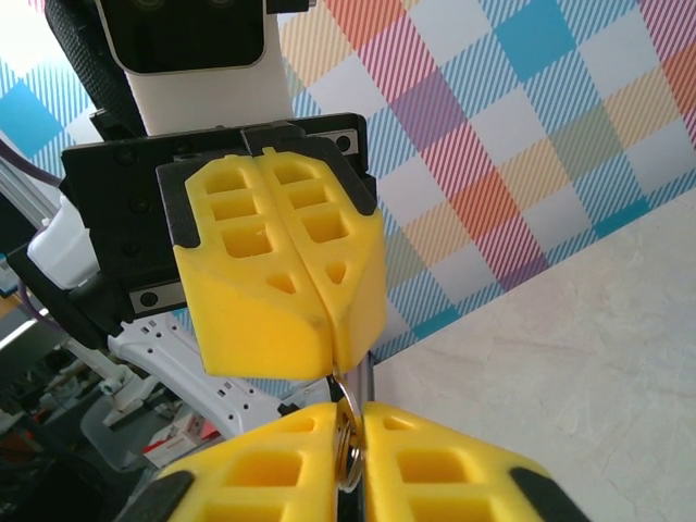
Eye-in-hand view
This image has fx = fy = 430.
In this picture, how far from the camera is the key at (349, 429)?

8.7 cm

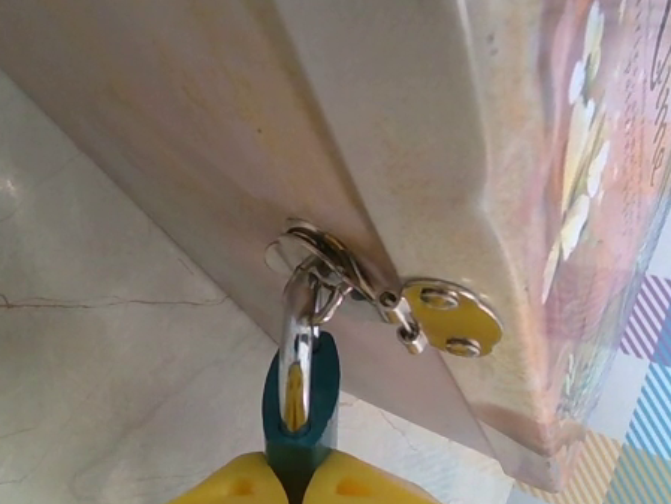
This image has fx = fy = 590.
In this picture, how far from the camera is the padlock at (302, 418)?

8.3 cm

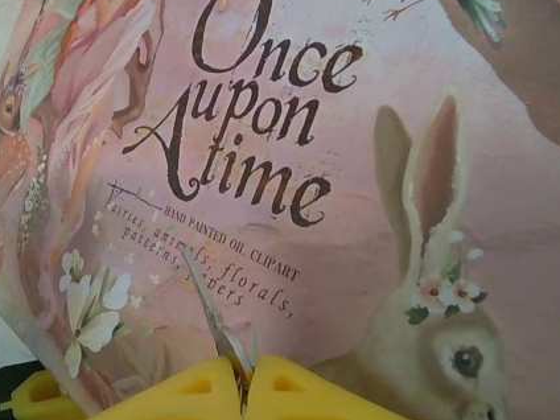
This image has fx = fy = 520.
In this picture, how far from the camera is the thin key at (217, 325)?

10.8 cm

